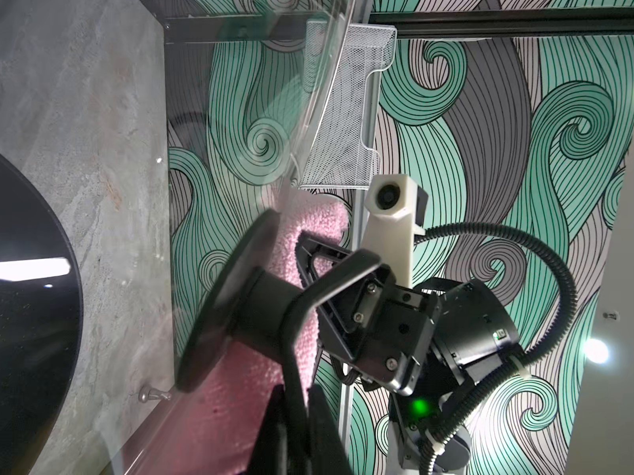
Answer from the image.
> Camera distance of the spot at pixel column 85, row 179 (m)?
0.335
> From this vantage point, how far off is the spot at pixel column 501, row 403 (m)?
0.653
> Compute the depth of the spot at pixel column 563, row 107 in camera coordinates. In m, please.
0.574
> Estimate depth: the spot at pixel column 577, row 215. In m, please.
0.600
